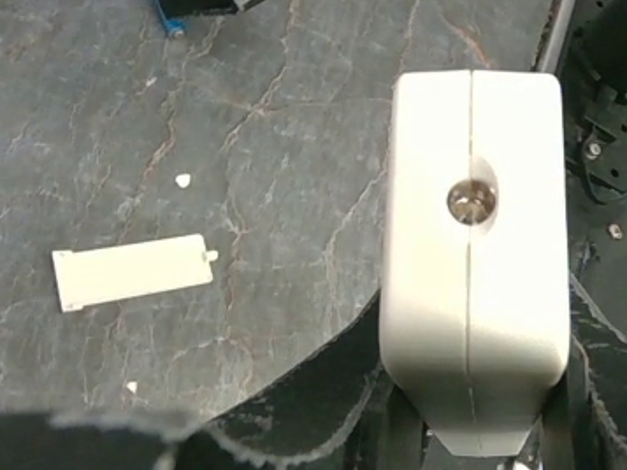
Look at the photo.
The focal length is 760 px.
(1) How far is the surface at x=146, y=21 beyond the surface at x=399, y=404 as seen from the camera? Answer in centimetres. Round it.
Solution: 33
(2) What distance is the spot at x=475, y=218 from the camera at? Answer in centimetres. Round it.
Solution: 8
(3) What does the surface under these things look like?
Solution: Grey, veined like stone or marble
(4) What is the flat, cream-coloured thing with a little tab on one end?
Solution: A thin plastic piece, maybe a cover
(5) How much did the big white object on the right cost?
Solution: Can't tell from the photo
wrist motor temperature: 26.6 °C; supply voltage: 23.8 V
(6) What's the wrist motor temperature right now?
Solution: 26.6 °C
